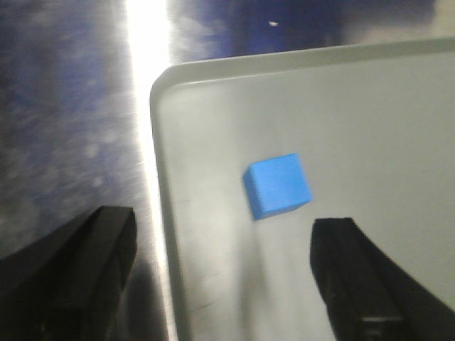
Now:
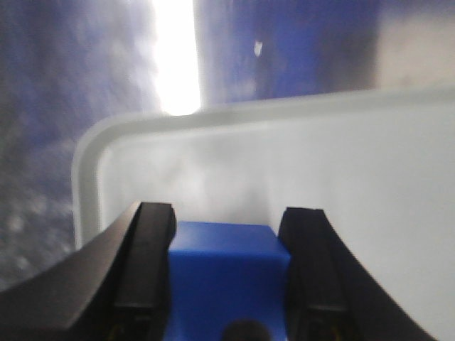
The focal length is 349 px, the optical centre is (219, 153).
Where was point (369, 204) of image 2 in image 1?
[374, 128]
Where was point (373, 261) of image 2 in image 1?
[384, 170]
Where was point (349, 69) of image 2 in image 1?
[344, 32]
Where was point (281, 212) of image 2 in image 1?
[309, 135]
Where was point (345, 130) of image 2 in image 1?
[348, 74]
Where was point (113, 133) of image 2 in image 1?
[175, 78]
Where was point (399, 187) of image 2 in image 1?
[394, 115]
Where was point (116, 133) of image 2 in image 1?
[177, 78]
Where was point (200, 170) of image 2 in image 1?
[244, 105]
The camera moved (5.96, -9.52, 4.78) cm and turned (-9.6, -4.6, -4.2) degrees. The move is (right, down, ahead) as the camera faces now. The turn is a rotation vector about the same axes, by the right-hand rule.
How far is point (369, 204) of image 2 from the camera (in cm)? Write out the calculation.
Same point in image 1: (374, 128)
Lens distortion: small
Corrected for the turn = (374, 128) rotated by (9.6, 4.6, 4.2) degrees = (417, 79)
Disparity in y = 79 - 204 = -125 px
Pixels from centre = 79 - 153 = -74 px
Depth = (focal length * move down - pixels from centre * move ahead) / disparity = (349 * (-9.52) - (-74) * 4.78) / (-125) = (-3322.48 - (-353.72)) / (-125) = -2968.76 / (-125) = 23.8 cm
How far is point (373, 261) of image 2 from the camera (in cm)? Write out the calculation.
Same point in image 1: (384, 170)
Lens distortion: small
Corrected for the turn = (384, 170) rotated by (9.6, 4.6, 4.2) degrees = (421, 125)
Disparity in y = 125 - 261 = -136 px
Pixels from centre = 125 - 153 = -28 px
Depth = (focal length * move down - pixels from centre * move ahead) / disparity = (349 * (-9.52) - (-28) * 4.78) / (-136) = (-3322.48 - (-133.84)) / (-136) = -3188.64 / (-136) = 23.4 cm
